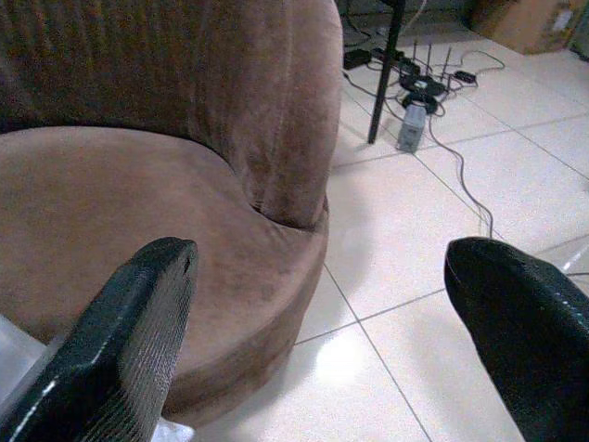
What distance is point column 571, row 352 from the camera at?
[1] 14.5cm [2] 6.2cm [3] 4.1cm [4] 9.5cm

[2] 6.2cm

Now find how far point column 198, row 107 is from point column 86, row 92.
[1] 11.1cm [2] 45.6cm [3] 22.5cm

[3] 22.5cm

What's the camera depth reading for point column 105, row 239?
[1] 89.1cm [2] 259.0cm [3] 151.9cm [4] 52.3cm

[4] 52.3cm

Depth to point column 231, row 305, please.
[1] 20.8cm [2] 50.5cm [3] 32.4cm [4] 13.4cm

[2] 50.5cm

